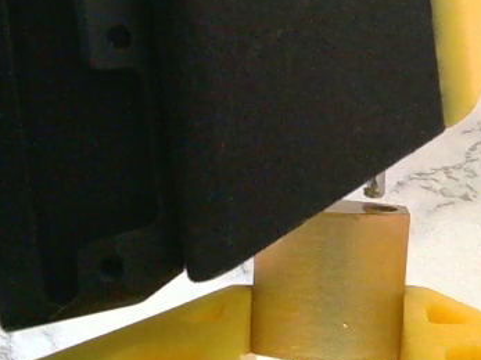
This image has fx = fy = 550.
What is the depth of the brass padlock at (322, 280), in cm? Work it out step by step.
True size ≈ 2.4 cm
Endpoints: (255, 276), (406, 287)
Apparent size = √((406 − 255)² + (287 − 276)²) = 151 px
Distance from the camera = focal length × true size ÷ apparent size = 550 × 2.4 ÷ 151 = 8.7 cm
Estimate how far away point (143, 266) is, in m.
0.061
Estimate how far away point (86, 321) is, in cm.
18.5
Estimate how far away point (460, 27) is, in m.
0.071
